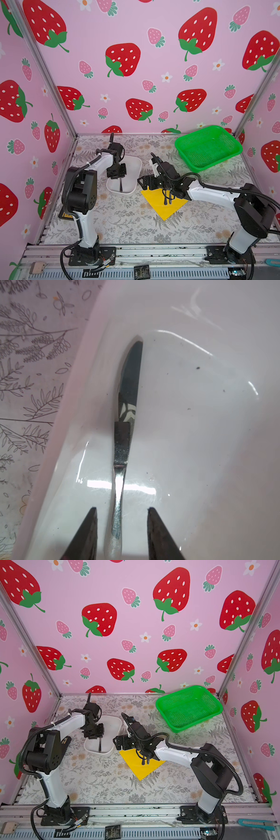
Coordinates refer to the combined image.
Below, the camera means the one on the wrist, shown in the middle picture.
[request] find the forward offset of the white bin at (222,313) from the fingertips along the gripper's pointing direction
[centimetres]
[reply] About 8.2 centimetres, forward only.
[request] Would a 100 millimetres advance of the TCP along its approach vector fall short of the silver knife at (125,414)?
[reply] No
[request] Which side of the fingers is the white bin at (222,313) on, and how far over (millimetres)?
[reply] Approximately 78 millimetres to the right.
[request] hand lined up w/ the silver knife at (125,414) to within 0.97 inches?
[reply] No
